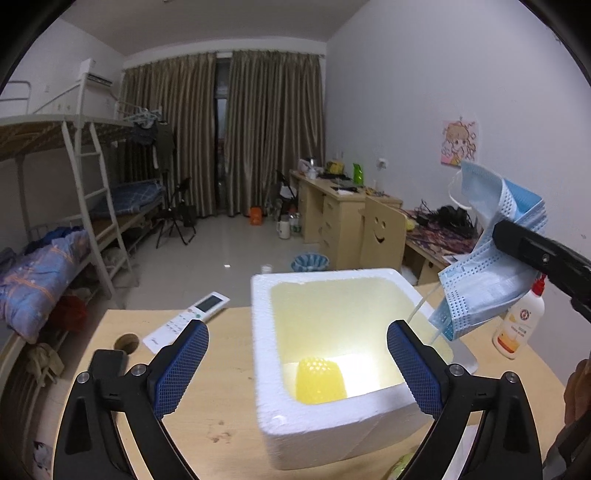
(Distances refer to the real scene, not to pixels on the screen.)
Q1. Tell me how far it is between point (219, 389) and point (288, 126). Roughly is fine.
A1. about 12 feet

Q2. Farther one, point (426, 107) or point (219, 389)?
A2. point (426, 107)

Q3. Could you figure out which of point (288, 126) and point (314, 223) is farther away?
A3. point (288, 126)

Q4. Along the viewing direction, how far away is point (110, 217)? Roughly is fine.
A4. about 6 feet

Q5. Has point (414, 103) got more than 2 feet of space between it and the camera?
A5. yes

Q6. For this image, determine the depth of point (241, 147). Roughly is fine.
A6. about 10 feet

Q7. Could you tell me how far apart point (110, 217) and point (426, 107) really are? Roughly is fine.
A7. about 11 feet

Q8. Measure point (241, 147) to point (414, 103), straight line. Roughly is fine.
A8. about 8 feet

